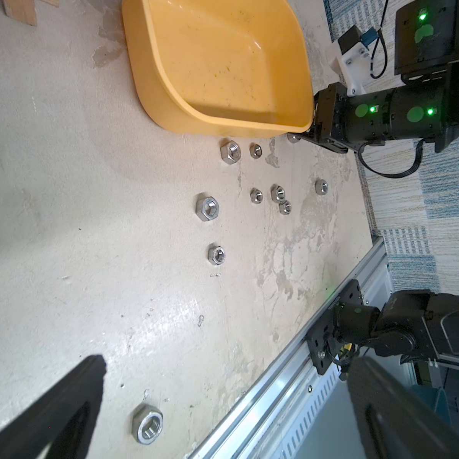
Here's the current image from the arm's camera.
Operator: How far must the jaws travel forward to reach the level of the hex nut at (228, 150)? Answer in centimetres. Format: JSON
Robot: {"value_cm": 25.4}
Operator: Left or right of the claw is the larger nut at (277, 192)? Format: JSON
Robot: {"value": "right"}
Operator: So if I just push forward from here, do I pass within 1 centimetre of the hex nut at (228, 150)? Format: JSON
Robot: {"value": false}
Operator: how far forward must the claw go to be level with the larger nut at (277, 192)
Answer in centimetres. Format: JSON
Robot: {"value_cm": 29.0}
